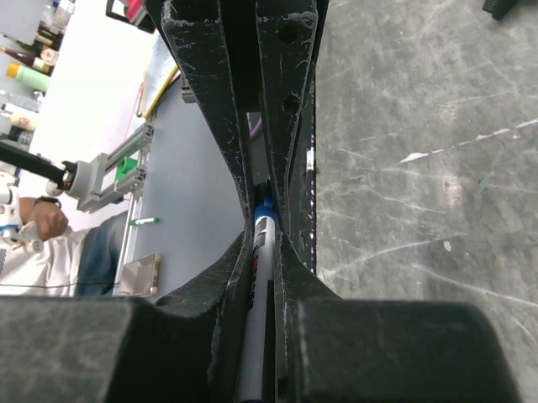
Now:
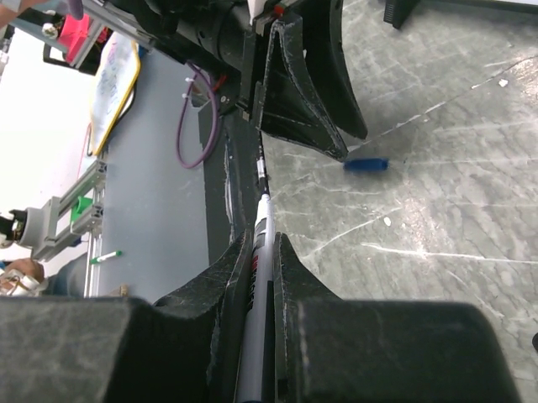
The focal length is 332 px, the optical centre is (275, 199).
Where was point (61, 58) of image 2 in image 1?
[122, 13]
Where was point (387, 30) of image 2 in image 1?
[483, 20]
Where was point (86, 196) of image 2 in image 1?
[131, 156]
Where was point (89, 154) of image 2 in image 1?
[138, 116]
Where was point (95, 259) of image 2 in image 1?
[134, 220]
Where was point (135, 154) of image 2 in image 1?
[183, 122]
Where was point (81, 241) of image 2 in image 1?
[123, 199]
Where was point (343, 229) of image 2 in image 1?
[393, 244]
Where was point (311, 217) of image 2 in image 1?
[359, 223]
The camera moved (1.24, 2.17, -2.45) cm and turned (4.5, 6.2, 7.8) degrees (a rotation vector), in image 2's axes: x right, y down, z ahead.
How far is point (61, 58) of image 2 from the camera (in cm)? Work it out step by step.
Same point in image 1: (122, 13)
Lens distortion: small
Without the rotation = (122, 13) rotated by (-4.5, -6.2, -7.8) degrees = (60, 61)
Shift in y = 61 - 58 = 3 px, too small to triangulate
Depth: about 147.4 cm
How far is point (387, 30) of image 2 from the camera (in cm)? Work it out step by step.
Same point in image 1: (483, 20)
Lens distortion: small
Without the rotation = (483, 20) rotated by (-4.5, -6.2, -7.8) degrees = (408, 39)
Shift in x = 408 - 387 = 21 px
Pixels from centre = 408 - 275 = 133 px
Depth = (focal length * move right - pixels from centre * move ahead) / shift = (332 * 1.24 - 133 * (-2.45)) / 21 = (411.68 - (-325.85)) / 21 = 737.53 / 21 = 35.1 cm
